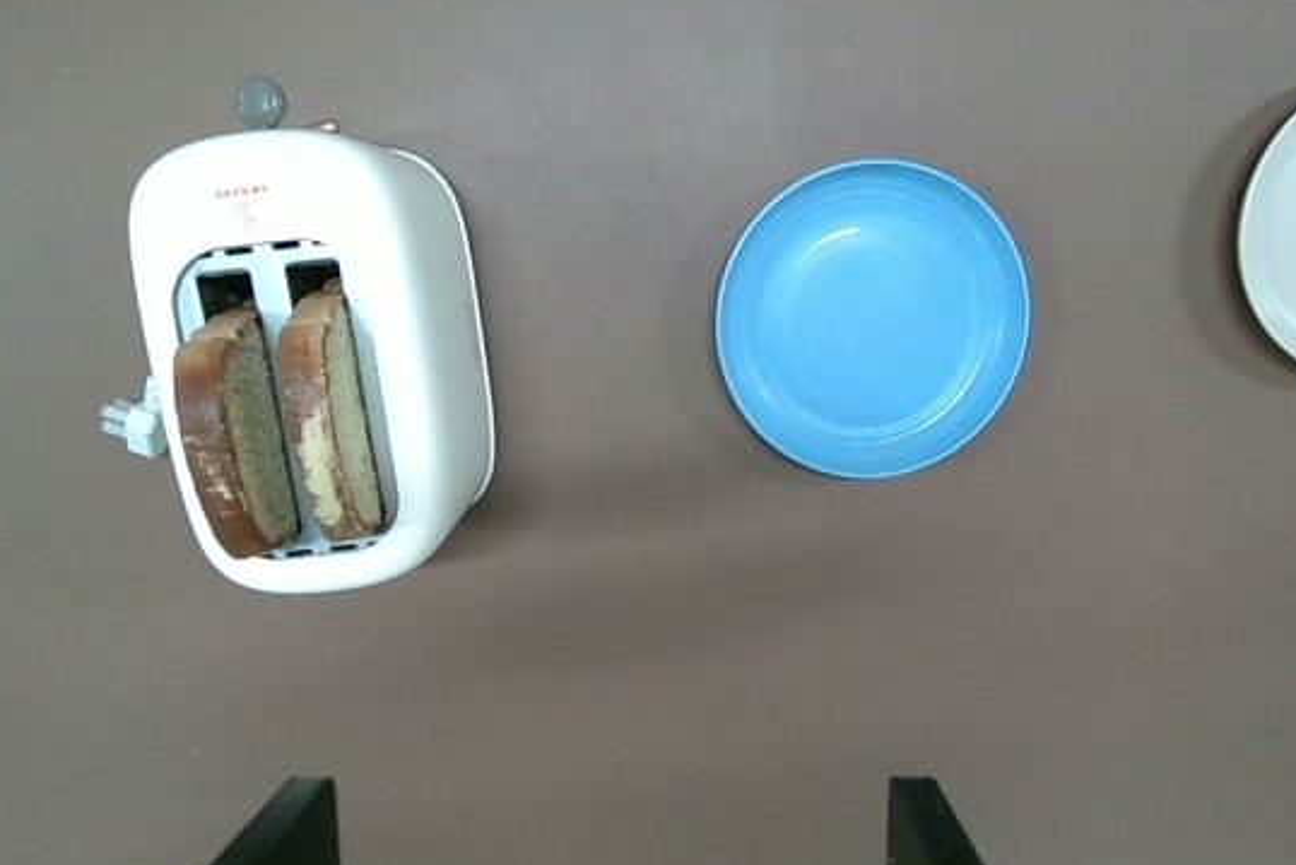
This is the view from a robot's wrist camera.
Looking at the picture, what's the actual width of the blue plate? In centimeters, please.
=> 19.7
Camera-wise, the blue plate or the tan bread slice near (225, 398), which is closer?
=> tan bread slice
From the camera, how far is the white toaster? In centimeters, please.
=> 42.3
